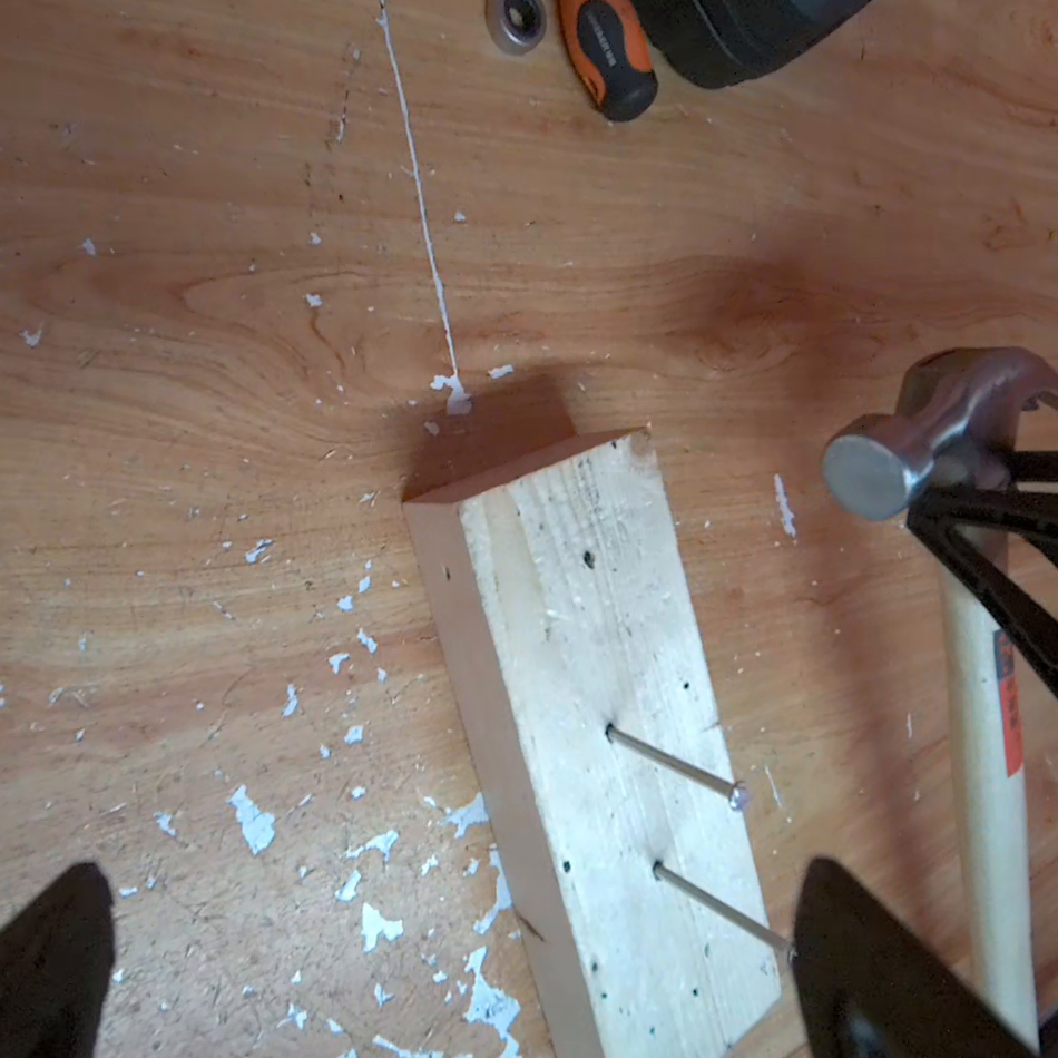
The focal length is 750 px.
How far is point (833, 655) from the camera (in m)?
0.354
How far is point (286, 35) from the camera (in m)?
0.236
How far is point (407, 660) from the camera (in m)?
0.248
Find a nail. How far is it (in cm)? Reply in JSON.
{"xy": [733, 792], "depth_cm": 19.4}
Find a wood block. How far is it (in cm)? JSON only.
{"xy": [547, 541], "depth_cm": 22.9}
